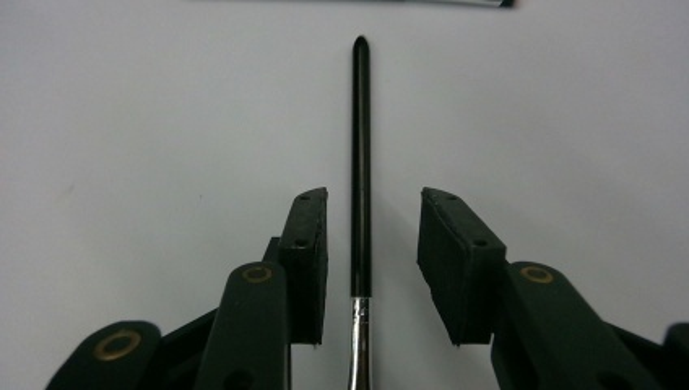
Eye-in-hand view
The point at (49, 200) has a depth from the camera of 13.7cm.
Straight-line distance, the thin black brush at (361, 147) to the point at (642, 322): 11.5cm.
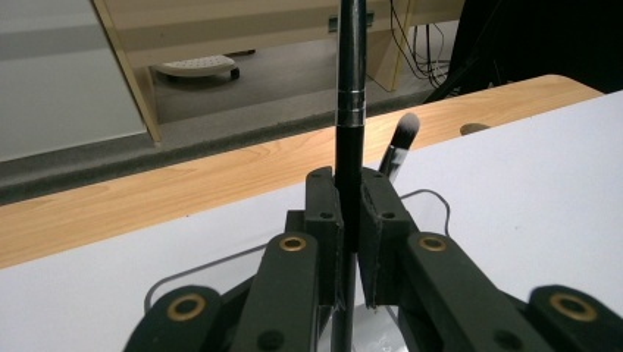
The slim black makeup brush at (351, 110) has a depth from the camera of 9.0cm.
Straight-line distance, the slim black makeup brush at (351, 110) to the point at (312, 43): 221.9cm.
